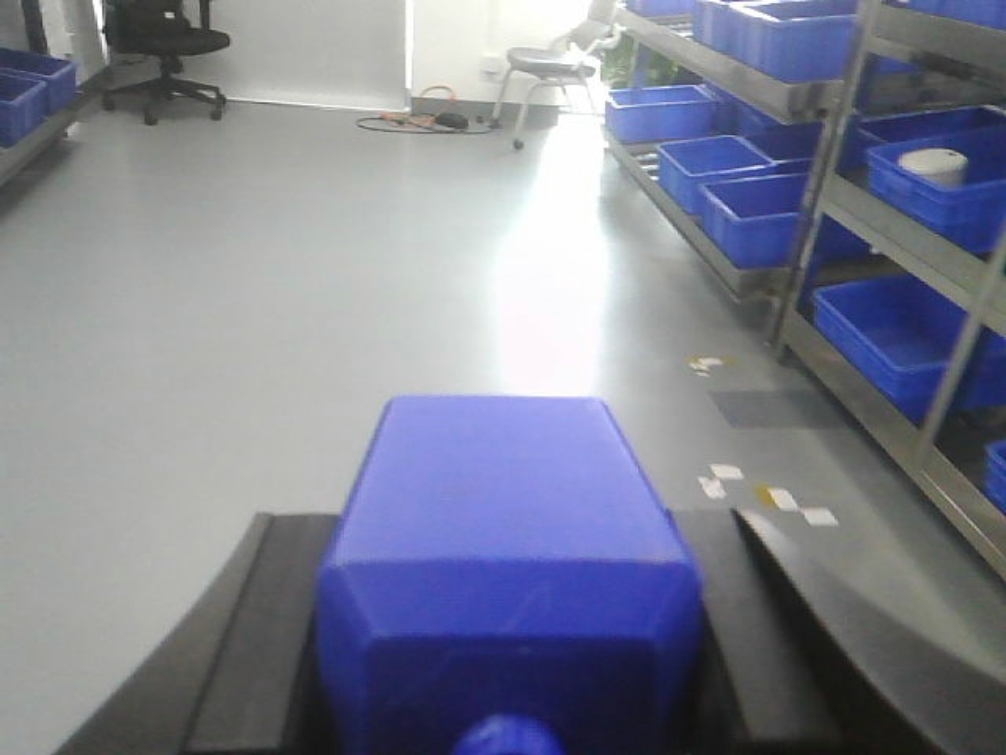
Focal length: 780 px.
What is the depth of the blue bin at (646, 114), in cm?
333.3
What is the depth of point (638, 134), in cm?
340.5
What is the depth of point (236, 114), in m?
4.134
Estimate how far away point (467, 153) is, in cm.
384.9
